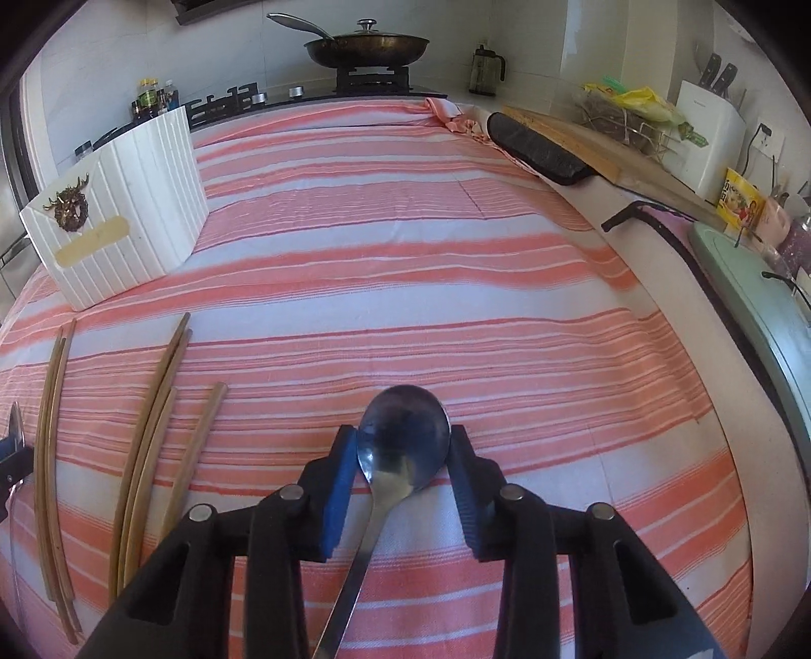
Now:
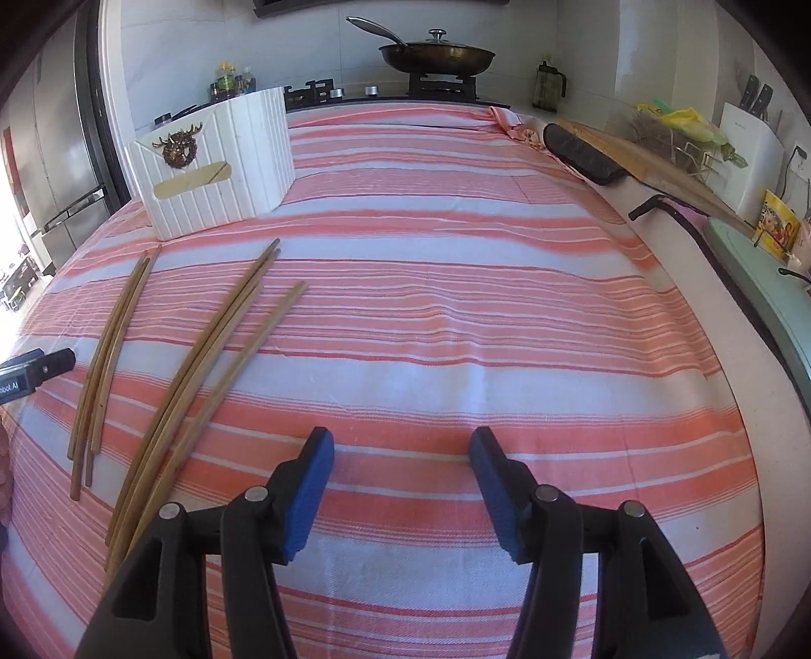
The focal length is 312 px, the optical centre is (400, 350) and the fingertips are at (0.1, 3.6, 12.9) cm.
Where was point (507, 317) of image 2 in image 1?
[475, 403]
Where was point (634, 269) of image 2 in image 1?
[613, 296]
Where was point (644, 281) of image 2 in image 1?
[628, 313]
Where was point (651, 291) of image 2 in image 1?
[636, 326]
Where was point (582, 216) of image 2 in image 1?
[548, 231]
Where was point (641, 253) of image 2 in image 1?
[616, 268]
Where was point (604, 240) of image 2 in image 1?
[578, 262]
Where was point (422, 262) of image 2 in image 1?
[363, 331]
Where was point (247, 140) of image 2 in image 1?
[140, 185]
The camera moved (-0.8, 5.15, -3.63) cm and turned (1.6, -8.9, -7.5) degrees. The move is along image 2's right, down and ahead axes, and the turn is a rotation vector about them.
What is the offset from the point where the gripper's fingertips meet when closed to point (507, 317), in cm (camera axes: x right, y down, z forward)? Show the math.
Same point in image 1: (475, 403)
Lens distortion: small
Corrected for the turn = (475, 403) rotated by (-1.6, 8.9, 7.5) degrees = (520, 428)
Disparity in y = 428 − 317 = 111 px
Pixels from centre = 428 − 350 = 78 px
Depth = (focal length × move down − pixels from centre × move ahead) ÷ disparity = (312 × 5.15 − 78 × (-3.63)) ÷ 111 = (1606.8 − (-283.14)) ÷ 111 = 1889.94 ÷ 111 = 17.0 cm
Right of the camera ≈ 6.1 cm
Down from the camera ≈ -1.9 cm
Offset = (right, down, depth) − fingertips = (6.1, -1.9, 17.0) − (0.1, 3.6, 12.9) = (6.0, -5.5, 4.1) cm
Between the fingers? no
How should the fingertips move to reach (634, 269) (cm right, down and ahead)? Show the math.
Same point in image 1: (613, 296)
Lens distortion: too large to triangulate
Estimated depth ≈ 18.3 cm
Right of the camera ≈ 17.9 cm
Down from the camera ≈ -6.2 cm
Offset = (right, down, depth) − fingertips = (17.9, -6.2, 18.3) − (0.1, 3.6, 12.9) = (17.8, -9.8, 5.4) cm
Between the fingers? no
